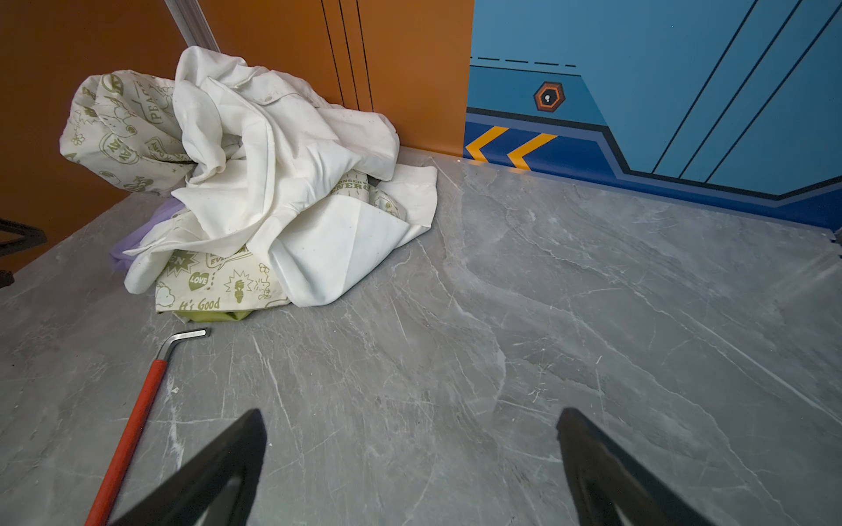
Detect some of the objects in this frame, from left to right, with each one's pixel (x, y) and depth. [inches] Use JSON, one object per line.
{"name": "red-handled metal hex wrench", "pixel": [101, 508], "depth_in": 10.3}
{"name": "green patterned cloth", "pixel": [123, 126], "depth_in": 13.8}
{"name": "green patterned cloth", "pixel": [190, 282], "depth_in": 14.5}
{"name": "white cloth", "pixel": [268, 151], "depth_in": 14.9}
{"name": "green patterned cloth", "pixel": [354, 184], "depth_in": 17.1}

